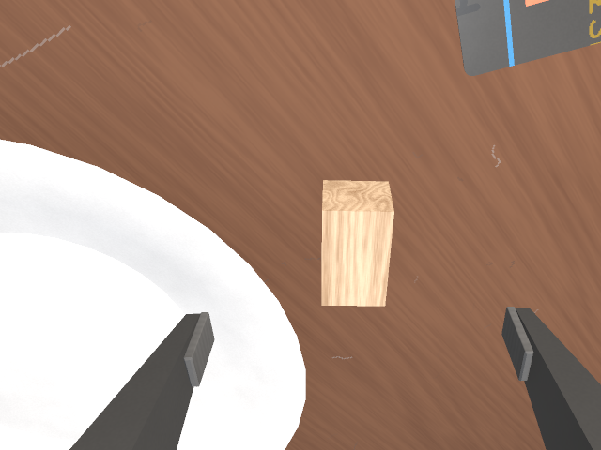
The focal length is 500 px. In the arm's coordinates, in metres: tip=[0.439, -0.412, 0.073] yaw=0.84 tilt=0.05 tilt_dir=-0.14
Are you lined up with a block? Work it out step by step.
Block: at (356, 242)
Where the gripper would land: (352, 228)
Error right in the image ≈ 0.001 m
Error up in the image ≈ -0.007 m
Image right, in the arm's axes = (cos(yaw), sin(yaw)) = (cos(0.84), sin(0.84)) = (0.667, 0.745)
Image up, in the arm's axes = (-sin(yaw), cos(yaw)) = (-0.745, 0.667)
Move = error right · image right + error up · image up = 0.001 · (0.667, 0.745) + (-0.007) · (-0.745, 0.667) = (0.006, -0.004) m
Goal = tip + move = (0.439, -0.412) + (0.006, -0.004) = (0.445, -0.416) m
Distance to move = √(0.006² + (-0.004)²) = 0.007 m
Lined up (within 0.02 m)? 0.007 < 0.02, so yes
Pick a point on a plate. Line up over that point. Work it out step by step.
Plate: at (101, 307)
Where the gripper would land: (352, 228)
Error right in the image ≈ -0.115 m
Error up in the image ≈ -0.051 m
Image right, in the arm's axes = (cos(yaw), sin(yaw)) = (cos(0.84), sin(0.84)) = (0.667, 0.745)
Image up, in the arm's axes = (-sin(yaw), cos(yaw)) = (-0.745, 0.667)
Move = error right · image right + error up · image up = -0.115 · (0.667, 0.745) + (-0.051) · (-0.745, 0.667) = (-0.039, -0.120) m
Goal = tip + move = (0.439, -0.412) + (-0.039, -0.120) = (0.400, -0.532) m
Distance to move = √((-0.039)² + (-0.120)²) = 0.126 m
Lined up before the move (within 0.02 m)? 0.126 ≥ 0.02, so no
